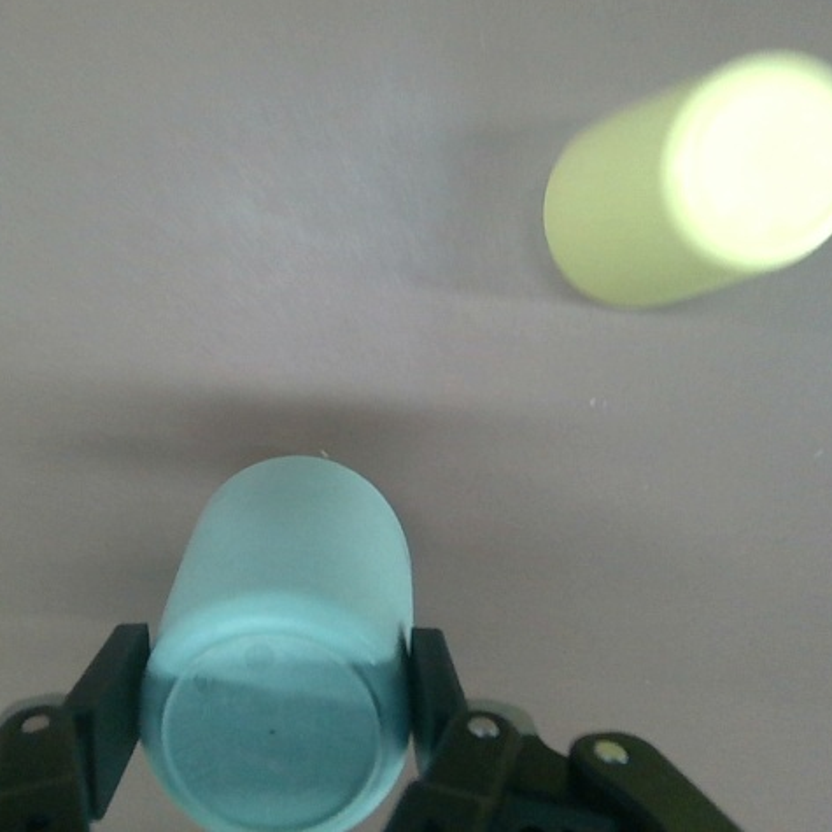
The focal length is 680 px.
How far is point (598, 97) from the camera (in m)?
0.258
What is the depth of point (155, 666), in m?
0.135
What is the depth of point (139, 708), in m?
0.140
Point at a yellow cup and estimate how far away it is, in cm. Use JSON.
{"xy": [715, 183], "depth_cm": 18.4}
